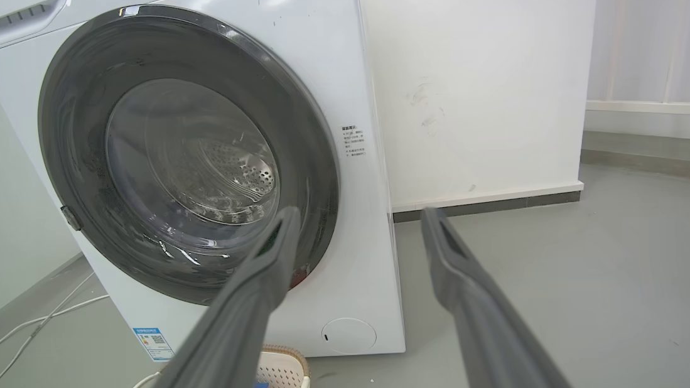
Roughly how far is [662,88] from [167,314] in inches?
76.42

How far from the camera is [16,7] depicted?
0.438 m

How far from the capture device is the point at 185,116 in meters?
0.499

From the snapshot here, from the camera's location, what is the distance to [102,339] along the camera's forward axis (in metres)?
0.902

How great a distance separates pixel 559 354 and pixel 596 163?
3.518 feet

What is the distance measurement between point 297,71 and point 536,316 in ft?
2.395

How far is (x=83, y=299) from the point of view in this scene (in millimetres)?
1112

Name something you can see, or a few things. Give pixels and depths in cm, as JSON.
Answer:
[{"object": "white wall", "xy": [476, 83], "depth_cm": 95.1}, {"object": "white washing machine", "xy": [357, 101], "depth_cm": 43.4}]

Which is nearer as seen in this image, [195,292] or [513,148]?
[195,292]

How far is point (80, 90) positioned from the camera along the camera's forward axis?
1.473 ft

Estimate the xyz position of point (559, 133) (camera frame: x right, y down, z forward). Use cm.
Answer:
(69.9, -19.8, 98.4)

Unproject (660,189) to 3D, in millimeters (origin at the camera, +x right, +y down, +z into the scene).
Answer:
(1117, -15, 1029)

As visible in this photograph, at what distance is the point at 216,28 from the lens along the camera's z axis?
1.260 feet

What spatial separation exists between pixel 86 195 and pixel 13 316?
964 millimetres

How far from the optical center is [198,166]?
0.554m

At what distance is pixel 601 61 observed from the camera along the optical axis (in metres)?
1.260

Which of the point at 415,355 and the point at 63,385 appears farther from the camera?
the point at 63,385

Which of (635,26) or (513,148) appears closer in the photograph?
(513,148)
